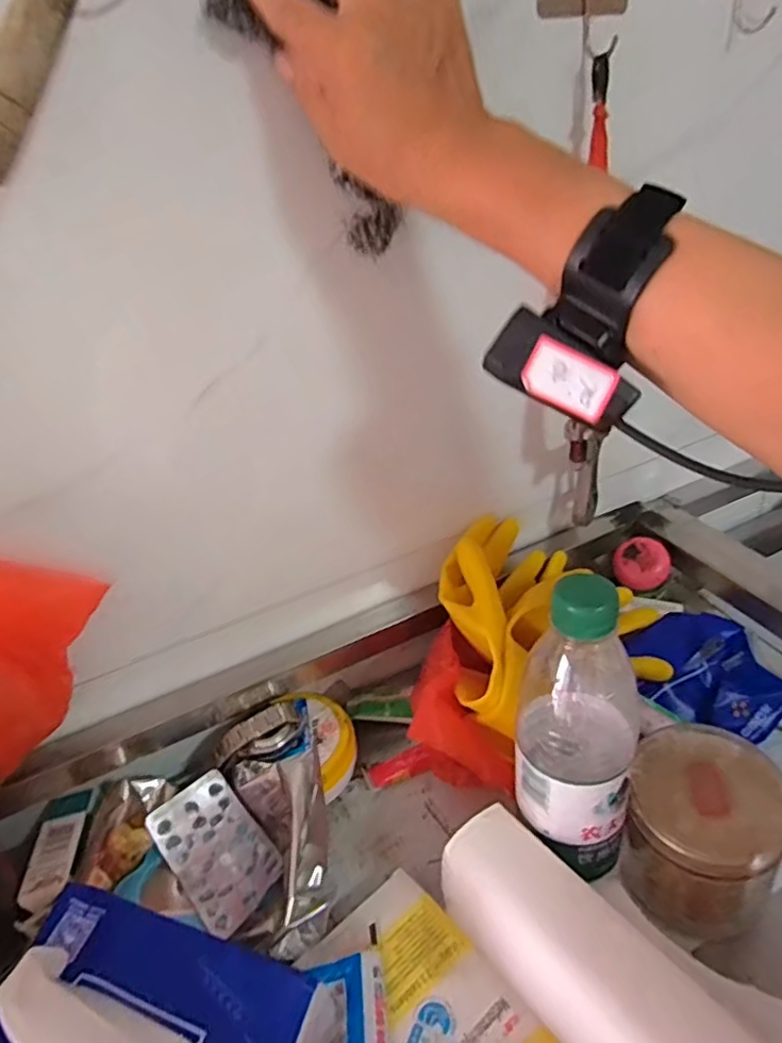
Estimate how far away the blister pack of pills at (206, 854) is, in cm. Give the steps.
Edge pixels: (174, 795), (256, 910)
Physical size: about 9.3 cm
Size in the image = sqrt((256 - 174)^2 + (910 - 795)^2) = 141 px
Focal length: about 640 px
Depth = focal length * physical size / size in the image = 640 * 9.3 / 141 = 42.2 cm
